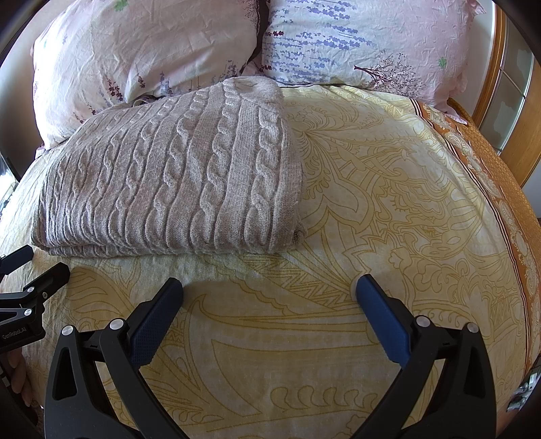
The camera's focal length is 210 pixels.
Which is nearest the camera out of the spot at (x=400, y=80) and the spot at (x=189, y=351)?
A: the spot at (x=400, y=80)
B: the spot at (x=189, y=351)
B
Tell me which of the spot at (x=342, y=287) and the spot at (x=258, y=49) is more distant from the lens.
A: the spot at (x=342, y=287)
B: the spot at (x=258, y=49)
B
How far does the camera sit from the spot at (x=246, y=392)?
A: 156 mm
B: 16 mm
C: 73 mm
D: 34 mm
C
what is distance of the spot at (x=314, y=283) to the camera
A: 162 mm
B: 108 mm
B
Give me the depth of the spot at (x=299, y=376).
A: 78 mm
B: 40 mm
A
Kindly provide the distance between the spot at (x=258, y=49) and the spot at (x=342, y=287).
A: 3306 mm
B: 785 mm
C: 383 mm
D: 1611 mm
C
